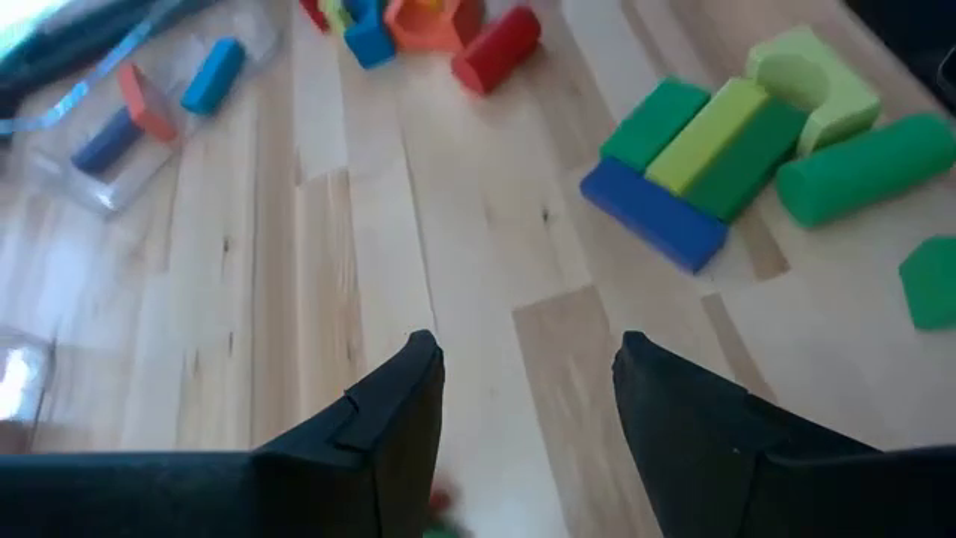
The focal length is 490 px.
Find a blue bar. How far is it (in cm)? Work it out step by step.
Pixel: (655, 214)
Opposite edges: (595, 167), (714, 255)
Size in pixels = √((714 - 595)² + (255 - 167)²) = 148 px
Real size ≈ 7.7 cm
Depth = focal length · real size / size in pixels = 490 · 7.7 / 148 = 25.5 cm
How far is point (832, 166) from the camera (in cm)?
21.2
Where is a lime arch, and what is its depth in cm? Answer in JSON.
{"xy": [814, 82], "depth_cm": 23.5}
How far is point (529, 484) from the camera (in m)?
0.22
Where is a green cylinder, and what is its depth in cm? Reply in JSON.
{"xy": [868, 165], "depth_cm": 20.8}
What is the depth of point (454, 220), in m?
0.29
